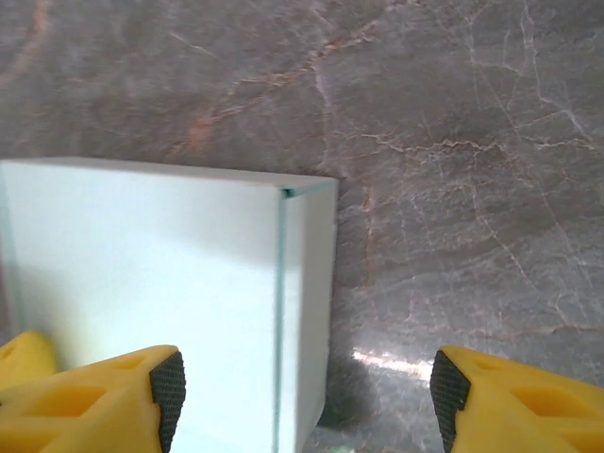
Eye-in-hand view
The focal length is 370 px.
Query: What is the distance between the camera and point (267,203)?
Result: ~12 cm.
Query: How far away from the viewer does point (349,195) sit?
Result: ~15 cm.
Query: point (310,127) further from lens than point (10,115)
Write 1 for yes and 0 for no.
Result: 0
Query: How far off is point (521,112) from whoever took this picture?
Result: ~12 cm.
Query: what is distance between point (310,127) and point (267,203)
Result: ~5 cm.
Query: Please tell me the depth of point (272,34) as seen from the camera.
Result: ~15 cm.
